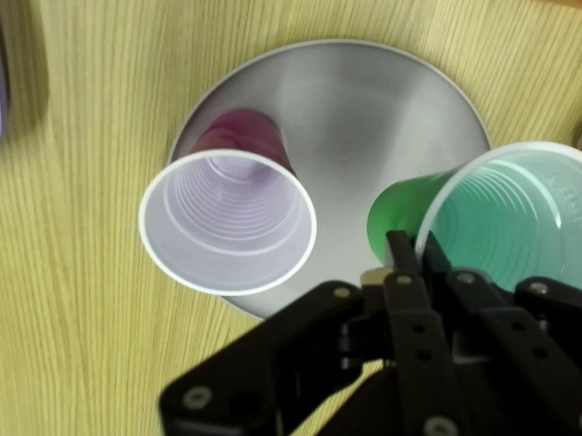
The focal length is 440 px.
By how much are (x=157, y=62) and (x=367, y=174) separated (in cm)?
17.5

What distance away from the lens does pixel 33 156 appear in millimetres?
356

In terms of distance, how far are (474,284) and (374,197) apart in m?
0.250

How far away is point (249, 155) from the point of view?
9.47 inches

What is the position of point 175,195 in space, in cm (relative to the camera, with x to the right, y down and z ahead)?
(-6.8, -1.4, 27.3)

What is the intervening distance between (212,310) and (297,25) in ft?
0.884

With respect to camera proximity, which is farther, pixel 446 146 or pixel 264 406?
pixel 446 146

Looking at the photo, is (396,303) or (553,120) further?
(553,120)

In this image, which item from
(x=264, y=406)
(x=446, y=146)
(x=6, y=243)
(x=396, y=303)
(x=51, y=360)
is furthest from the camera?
(x=51, y=360)

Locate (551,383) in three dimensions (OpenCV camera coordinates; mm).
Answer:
(48, 30, 77)

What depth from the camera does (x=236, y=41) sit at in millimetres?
310

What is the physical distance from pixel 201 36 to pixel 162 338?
29.1cm

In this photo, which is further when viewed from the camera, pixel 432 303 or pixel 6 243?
pixel 6 243

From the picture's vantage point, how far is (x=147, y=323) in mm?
444

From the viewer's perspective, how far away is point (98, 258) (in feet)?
1.325

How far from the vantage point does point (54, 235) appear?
39.2 cm

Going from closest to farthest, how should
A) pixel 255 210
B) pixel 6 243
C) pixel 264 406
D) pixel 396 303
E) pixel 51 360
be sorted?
pixel 264 406 → pixel 396 303 → pixel 255 210 → pixel 6 243 → pixel 51 360

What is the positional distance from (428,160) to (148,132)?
0.715ft

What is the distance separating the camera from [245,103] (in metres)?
0.328

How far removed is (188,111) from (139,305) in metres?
0.199

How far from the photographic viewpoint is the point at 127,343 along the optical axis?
45.8 centimetres

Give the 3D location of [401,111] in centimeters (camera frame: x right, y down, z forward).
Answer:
(8.3, -8.0, 32.9)

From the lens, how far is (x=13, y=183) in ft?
1.209
